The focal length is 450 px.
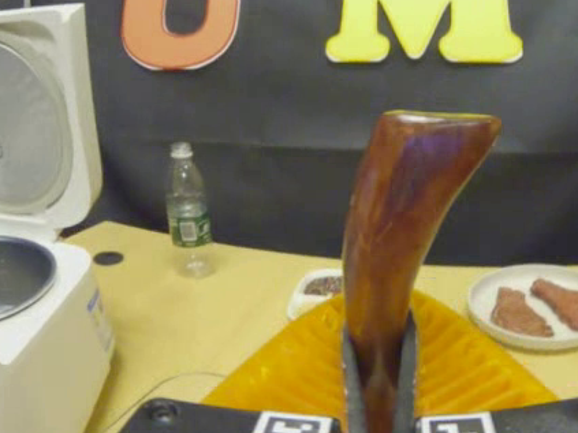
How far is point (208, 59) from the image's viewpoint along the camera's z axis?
2.690 feet

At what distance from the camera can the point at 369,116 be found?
77.3 centimetres

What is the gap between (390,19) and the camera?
2.328 ft

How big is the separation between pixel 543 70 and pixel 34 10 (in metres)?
0.765

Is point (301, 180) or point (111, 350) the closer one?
point (111, 350)

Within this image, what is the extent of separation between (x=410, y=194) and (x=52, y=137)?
1.217 feet

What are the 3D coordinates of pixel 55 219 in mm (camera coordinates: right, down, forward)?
(-242, 18, 407)

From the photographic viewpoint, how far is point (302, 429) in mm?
76

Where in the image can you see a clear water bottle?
[190, 212]

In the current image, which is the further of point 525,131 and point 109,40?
point 109,40

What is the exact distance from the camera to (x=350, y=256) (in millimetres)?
108

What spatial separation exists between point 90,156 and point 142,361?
0.270 m

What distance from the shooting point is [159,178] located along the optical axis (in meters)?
0.917

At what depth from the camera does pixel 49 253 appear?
1.254 feet

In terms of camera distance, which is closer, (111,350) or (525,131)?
(111,350)

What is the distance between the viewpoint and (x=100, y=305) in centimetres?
40.5

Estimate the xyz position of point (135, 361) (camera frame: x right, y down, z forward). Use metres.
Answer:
(-0.184, 0.201, 0.470)

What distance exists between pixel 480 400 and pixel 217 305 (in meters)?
0.549

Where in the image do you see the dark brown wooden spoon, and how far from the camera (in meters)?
(401, 238), 0.098 meters
